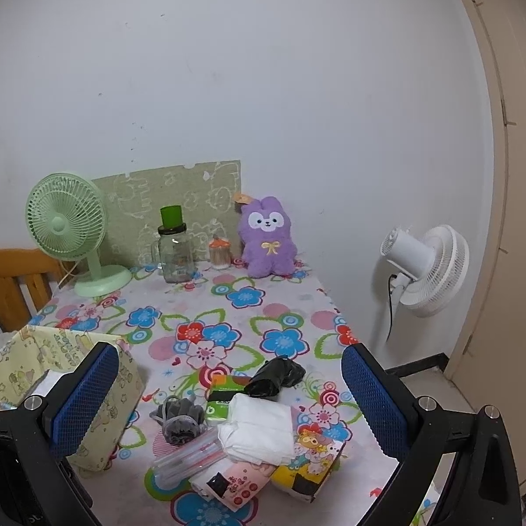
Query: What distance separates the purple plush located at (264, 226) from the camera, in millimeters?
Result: 671 mm
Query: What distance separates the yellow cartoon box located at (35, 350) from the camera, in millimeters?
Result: 346 mm
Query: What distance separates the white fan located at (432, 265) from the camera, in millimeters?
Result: 607 mm
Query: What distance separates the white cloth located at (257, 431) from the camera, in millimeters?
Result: 226 mm
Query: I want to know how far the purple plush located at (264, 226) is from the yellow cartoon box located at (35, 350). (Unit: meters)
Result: 0.575 m
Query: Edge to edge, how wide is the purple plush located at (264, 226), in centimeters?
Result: 12.1 cm
